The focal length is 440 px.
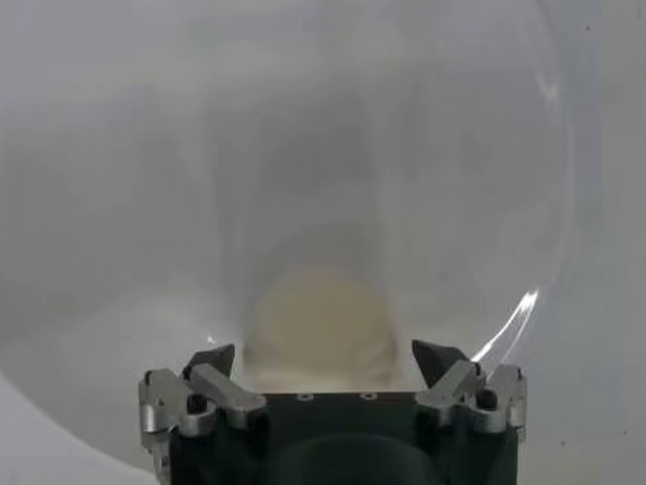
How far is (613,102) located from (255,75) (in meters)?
0.20

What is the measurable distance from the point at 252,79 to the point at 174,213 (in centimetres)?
7.8

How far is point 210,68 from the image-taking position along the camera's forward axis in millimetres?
217

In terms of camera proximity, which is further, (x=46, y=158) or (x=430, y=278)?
(x=430, y=278)

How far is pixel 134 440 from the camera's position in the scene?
9.03 inches

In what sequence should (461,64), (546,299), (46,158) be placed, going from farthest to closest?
(546,299)
(461,64)
(46,158)

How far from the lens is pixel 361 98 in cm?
23.1

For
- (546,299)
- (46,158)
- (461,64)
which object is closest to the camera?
(46,158)

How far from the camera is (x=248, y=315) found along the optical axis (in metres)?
0.24

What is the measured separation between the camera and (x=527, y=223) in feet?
0.82

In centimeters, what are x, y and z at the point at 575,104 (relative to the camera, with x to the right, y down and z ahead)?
(14.4, -7.8, 25.7)

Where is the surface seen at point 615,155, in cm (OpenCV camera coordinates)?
(17.1, -5.1, 26.3)

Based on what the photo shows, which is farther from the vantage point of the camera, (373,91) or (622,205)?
(622,205)

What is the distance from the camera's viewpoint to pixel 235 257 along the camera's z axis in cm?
22.9

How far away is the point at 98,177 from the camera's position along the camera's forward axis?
0.21 metres

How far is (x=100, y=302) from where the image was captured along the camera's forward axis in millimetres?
221

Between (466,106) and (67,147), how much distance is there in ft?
0.66

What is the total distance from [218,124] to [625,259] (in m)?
0.25

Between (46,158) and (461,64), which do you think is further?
(461,64)

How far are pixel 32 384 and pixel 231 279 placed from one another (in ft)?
0.38

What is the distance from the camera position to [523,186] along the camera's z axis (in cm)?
24.6

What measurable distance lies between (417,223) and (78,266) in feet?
0.57

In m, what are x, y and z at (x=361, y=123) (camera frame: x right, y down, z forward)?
(0.020, -0.062, 0.232)
